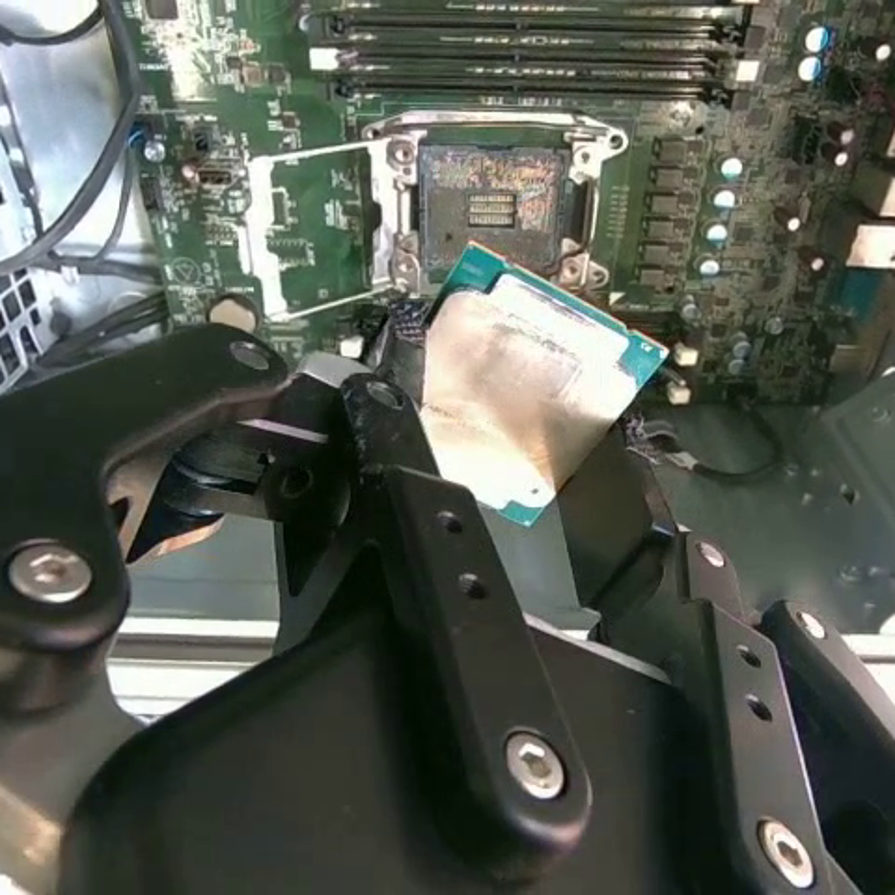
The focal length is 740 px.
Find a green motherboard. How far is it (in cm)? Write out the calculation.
Pixel: (662, 157)
Edge pixels: (146, 201), (888, 201)
Apparent size = 888 - 146 = 742 px
Actual size ≈ 28.7 cm
Distance = focal length * actual size / apparent size = 740 * 28.7 / 742 = 28.6 cm
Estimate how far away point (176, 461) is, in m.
0.100
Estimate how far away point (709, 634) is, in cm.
9.3
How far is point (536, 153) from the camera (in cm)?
28.6
